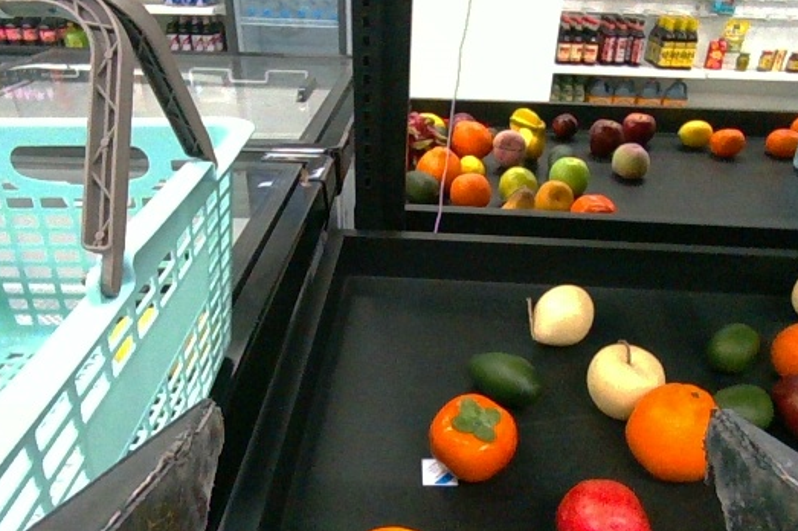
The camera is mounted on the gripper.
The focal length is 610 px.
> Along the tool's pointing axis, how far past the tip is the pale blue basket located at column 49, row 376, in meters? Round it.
0.09
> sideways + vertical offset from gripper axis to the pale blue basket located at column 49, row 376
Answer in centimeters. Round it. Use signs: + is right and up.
-13, -5
